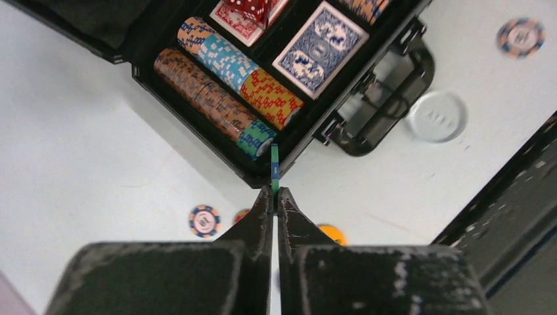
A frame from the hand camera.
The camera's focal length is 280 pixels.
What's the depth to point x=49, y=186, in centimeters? 39.9 cm
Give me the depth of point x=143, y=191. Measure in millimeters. 373 mm
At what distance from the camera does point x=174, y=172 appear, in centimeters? 36.5 cm
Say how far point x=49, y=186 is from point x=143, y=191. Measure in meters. 0.151 m
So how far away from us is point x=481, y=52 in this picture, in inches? 12.0 in
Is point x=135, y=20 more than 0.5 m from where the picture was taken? nope
